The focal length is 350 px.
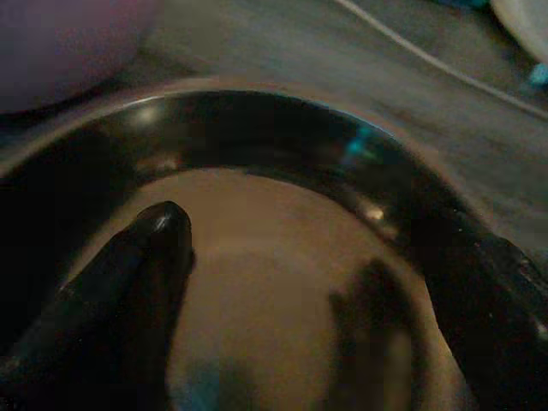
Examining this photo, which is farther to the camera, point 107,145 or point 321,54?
point 321,54

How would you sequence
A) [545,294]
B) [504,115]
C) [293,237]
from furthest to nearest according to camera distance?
[504,115] → [293,237] → [545,294]

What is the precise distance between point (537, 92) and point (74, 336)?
0.343 m

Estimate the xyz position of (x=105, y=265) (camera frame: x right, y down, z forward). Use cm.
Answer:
(-3.2, 1.2, 6.5)

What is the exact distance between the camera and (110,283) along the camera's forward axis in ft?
0.203

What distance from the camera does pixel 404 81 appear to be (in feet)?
0.734

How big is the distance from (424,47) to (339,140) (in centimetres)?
19.0

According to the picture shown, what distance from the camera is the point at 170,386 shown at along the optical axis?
0.087 m

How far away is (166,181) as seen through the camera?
11.9 centimetres

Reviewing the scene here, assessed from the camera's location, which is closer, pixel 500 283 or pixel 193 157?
pixel 500 283

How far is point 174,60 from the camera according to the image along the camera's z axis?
0.163 m

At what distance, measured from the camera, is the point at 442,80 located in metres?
0.240

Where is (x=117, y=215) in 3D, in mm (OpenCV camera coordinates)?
(-50, 5, 111)

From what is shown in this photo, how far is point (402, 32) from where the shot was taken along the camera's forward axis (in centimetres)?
26.8

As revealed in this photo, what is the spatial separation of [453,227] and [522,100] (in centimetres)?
24.2

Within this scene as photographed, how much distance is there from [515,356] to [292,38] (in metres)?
0.203

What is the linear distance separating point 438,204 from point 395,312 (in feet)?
0.127

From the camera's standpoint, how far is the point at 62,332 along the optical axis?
54 mm

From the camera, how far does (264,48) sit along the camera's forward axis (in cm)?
19.7

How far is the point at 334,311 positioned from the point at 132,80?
0.400 feet

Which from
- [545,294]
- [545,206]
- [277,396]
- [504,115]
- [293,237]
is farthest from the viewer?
[504,115]

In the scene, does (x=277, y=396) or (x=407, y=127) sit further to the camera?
(x=407, y=127)

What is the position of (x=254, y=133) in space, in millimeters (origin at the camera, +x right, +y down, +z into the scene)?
(-7, -24, 126)
